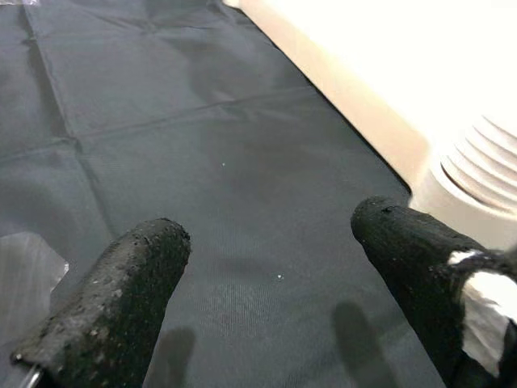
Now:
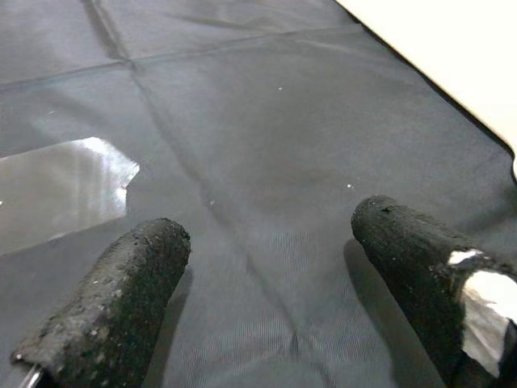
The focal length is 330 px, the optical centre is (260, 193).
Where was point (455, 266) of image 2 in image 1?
on the gripper
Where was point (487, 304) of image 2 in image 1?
on the gripper
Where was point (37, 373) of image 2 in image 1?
on the gripper
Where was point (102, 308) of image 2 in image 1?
on the gripper
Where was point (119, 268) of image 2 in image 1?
on the gripper
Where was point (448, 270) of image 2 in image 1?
on the gripper
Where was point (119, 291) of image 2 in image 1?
on the gripper
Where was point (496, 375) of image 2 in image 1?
on the gripper
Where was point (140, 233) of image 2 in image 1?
on the gripper
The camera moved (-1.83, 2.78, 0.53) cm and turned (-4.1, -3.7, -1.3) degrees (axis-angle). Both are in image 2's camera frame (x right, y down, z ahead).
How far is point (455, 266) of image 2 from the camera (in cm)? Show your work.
In image 1: it moves with the camera, so can't triangulate
Depth by eye ≈ 6.2 cm
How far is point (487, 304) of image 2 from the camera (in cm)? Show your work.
In image 1: it moves with the camera, so can't triangulate
Depth by eye ≈ 5.6 cm
